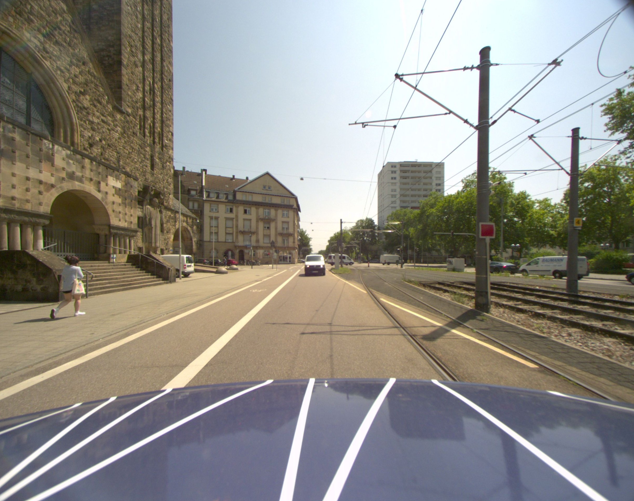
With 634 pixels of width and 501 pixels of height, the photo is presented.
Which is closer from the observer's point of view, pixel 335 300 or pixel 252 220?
pixel 335 300

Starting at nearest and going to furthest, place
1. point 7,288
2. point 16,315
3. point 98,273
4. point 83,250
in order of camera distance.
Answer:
1. point 16,315
2. point 7,288
3. point 98,273
4. point 83,250

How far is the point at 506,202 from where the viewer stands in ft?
166

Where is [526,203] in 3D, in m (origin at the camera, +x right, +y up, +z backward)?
(44.79, 9.87, -52.46)

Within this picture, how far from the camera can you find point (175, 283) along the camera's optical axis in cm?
1538

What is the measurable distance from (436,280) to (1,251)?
20.9m

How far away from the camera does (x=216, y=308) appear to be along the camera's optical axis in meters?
8.24

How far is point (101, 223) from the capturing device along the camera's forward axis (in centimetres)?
1328

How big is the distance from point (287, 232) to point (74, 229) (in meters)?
50.1

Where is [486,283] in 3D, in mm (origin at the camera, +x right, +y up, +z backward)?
(10465, -2064, -14954)

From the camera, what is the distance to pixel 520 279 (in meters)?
16.9

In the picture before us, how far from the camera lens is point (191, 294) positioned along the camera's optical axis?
11155 millimetres

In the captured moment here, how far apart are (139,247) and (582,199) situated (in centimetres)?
8207

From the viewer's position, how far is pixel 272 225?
62.9 meters

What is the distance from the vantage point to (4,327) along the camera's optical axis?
18.5 ft

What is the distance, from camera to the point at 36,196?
9.80 metres

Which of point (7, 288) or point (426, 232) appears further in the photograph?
point (426, 232)

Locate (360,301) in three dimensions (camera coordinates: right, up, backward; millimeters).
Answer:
(1545, -1863, -8608)

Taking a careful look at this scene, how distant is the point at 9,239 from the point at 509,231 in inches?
2774

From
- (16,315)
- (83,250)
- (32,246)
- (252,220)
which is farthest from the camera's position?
(252,220)

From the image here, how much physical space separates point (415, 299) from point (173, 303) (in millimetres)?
9195

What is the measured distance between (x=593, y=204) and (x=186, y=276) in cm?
7391

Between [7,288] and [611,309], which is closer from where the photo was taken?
[611,309]
